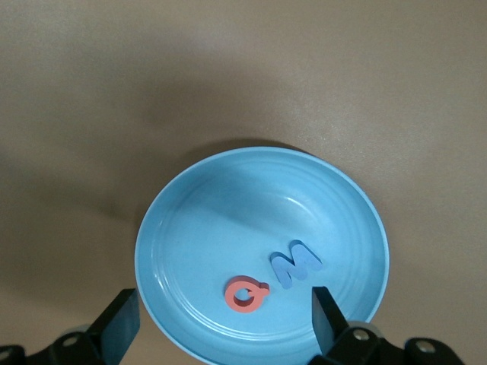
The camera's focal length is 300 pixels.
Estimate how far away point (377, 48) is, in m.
0.208
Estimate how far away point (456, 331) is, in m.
0.262
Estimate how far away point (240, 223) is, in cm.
23.8
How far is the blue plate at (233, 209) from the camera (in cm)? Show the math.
Physical size: about 19.2 cm
Edge pixels: (135, 255), (388, 255)
Size in the image = 388 - 135 = 253 px
Distance from the camera = focal length * physical size / size in the image = 300 * 19.2 / 253 = 22.8 cm
